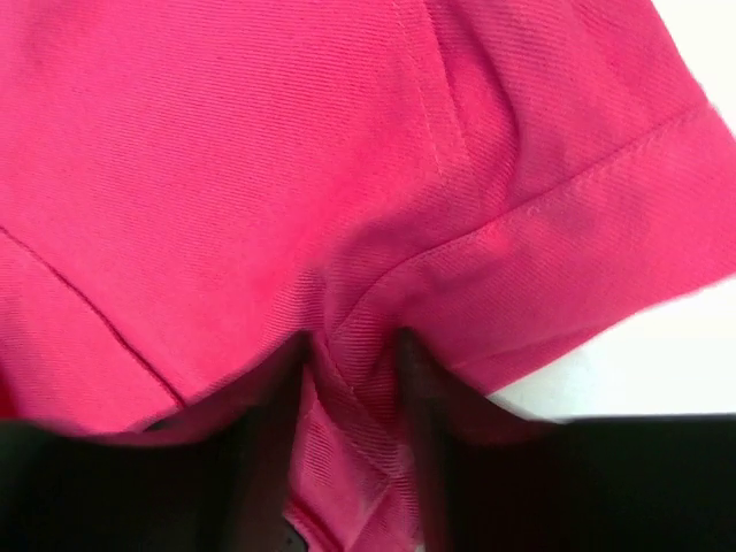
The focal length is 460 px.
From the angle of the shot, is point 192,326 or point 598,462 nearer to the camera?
point 598,462

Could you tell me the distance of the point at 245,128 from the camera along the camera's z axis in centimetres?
15.4

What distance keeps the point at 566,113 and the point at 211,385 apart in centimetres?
15.8

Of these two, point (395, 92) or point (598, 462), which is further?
point (395, 92)

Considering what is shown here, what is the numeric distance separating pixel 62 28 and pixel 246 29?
0.086m

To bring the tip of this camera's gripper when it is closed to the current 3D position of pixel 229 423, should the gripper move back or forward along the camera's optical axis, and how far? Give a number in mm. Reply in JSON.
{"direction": "back", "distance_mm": 75}

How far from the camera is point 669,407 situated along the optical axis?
12.4 centimetres

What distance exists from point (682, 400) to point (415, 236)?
8.6 centimetres

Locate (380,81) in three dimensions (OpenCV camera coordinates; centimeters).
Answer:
(0.3, -5.9, 13.6)

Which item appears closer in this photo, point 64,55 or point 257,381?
point 257,381

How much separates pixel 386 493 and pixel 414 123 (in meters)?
0.122

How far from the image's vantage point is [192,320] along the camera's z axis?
0.180m

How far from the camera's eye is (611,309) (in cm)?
12.6

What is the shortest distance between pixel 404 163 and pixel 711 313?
0.302ft

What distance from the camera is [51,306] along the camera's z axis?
0.210 meters

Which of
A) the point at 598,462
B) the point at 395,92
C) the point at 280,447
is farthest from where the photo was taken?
the point at 395,92

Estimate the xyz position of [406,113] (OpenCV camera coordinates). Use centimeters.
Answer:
(1.1, -4.9, 13.5)

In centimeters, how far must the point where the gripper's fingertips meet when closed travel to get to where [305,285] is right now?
2.4

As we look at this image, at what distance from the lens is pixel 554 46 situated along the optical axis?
0.373 feet

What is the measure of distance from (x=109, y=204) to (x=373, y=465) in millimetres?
143

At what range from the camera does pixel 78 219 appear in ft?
0.620

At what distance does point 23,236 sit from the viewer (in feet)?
0.670

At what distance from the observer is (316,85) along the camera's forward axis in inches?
5.59

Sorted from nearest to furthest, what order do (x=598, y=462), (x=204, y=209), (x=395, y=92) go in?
(x=598, y=462) < (x=395, y=92) < (x=204, y=209)

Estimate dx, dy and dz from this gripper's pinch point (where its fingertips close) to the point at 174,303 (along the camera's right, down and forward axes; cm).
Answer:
(-7.3, -1.0, 3.1)

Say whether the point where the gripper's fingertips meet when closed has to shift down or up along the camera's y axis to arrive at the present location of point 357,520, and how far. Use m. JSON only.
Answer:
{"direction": "down", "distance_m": 0.066}

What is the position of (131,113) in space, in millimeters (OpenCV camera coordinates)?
(-90, -63, 170)
